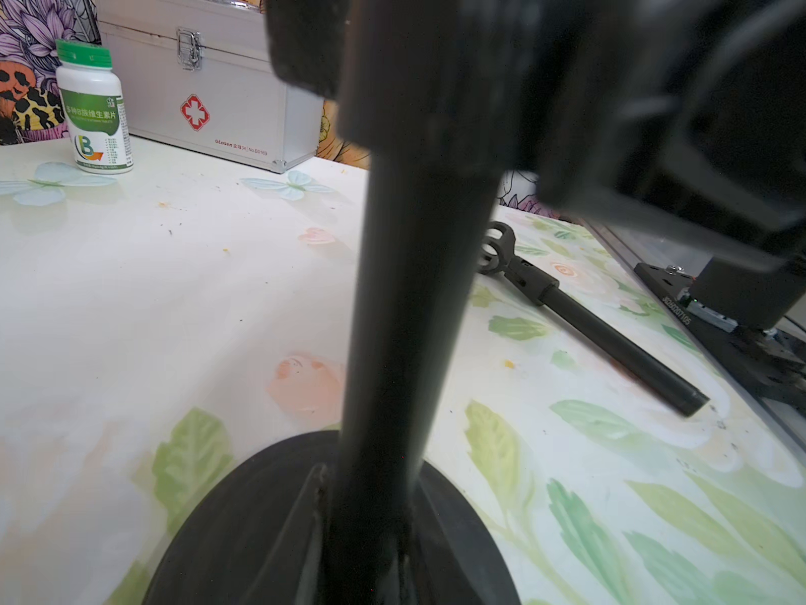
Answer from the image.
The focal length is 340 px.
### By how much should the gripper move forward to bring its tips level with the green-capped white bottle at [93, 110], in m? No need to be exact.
0.30 meters.

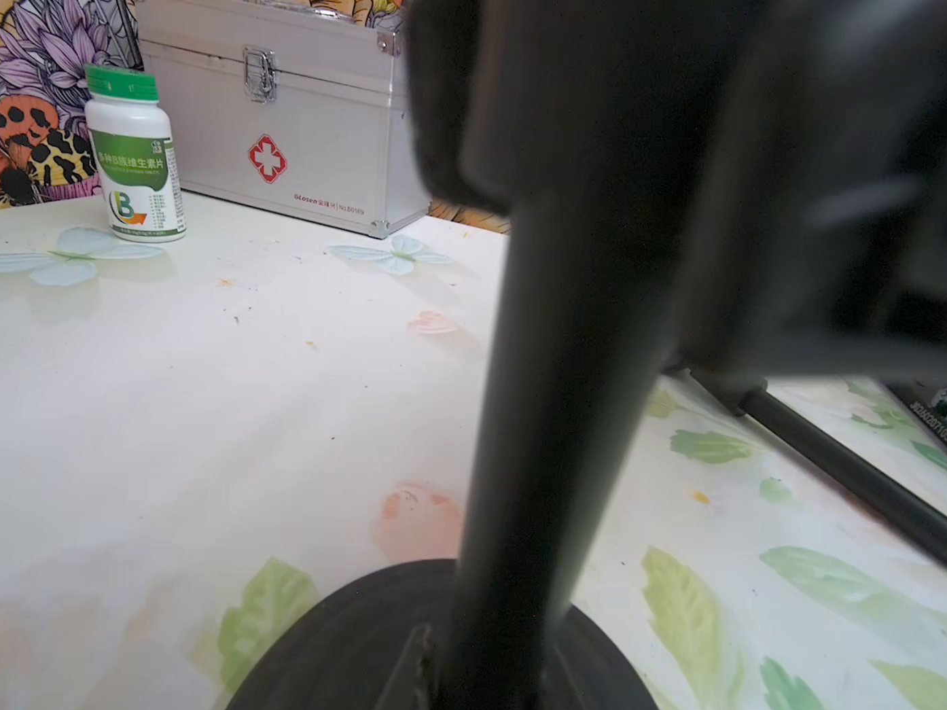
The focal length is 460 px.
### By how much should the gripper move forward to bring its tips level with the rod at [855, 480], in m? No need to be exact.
0.13 meters.

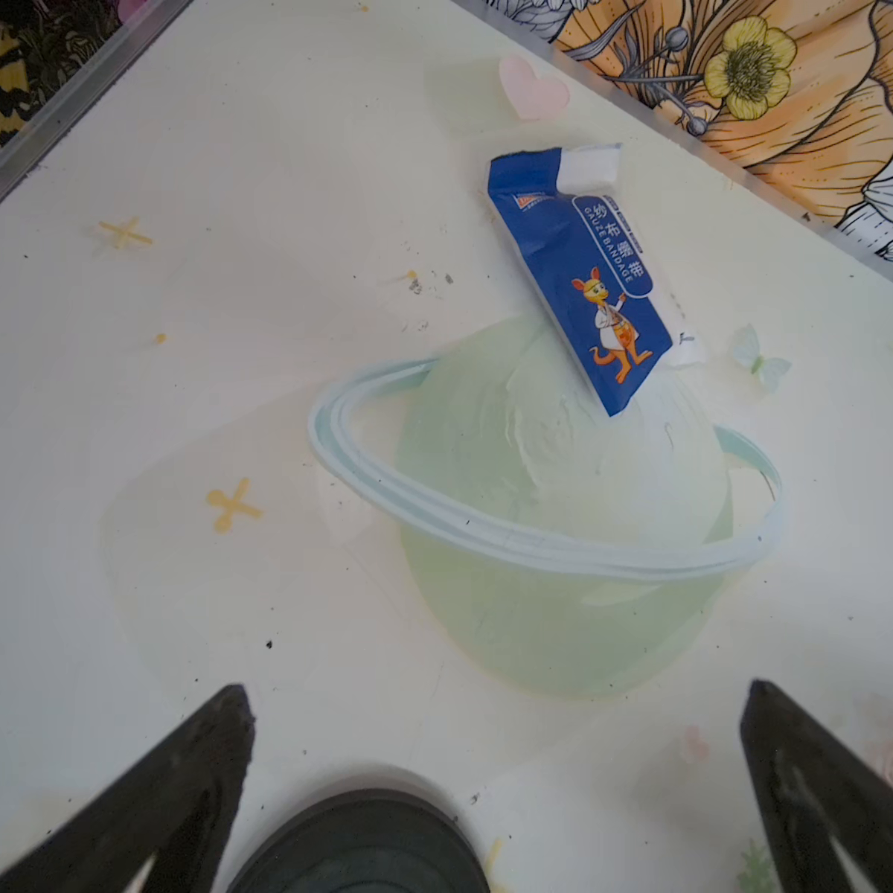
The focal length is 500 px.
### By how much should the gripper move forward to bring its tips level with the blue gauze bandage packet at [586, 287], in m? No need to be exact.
0.22 meters.

